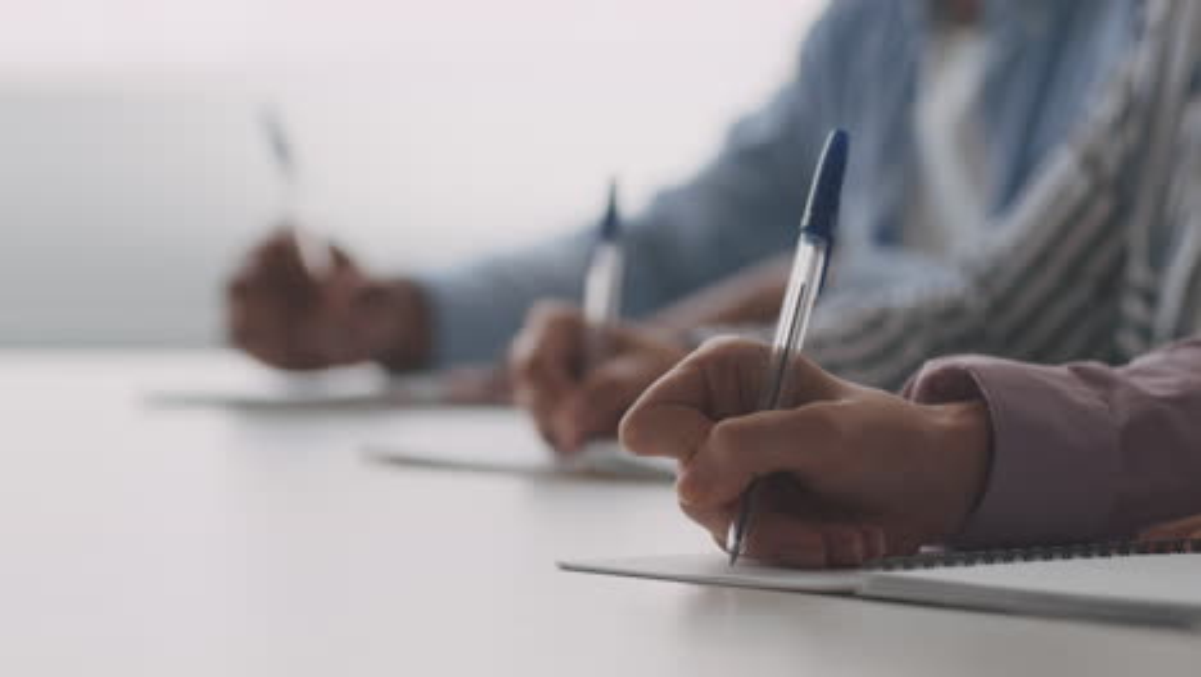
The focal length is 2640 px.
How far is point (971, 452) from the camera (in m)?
0.801
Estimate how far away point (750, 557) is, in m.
0.815
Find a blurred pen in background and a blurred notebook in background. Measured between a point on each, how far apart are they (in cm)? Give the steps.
Blurred pen in background: at (604, 280), depth ≈ 120.4 cm
Blurred notebook in background: at (322, 388), depth ≈ 173.9 cm
Offset across the image ≈ 19.4 cm
Depth offset = 173.9 - 120.4 = 53.5 cm
Distance = √(offset across the image² + depth offset²) = √(19.4² + 53.5²) = 56.9 cm
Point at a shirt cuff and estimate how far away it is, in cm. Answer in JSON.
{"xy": [1032, 450], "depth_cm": 80.8}
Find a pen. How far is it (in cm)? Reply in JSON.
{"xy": [799, 303], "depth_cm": 78.9}
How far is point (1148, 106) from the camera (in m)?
1.159
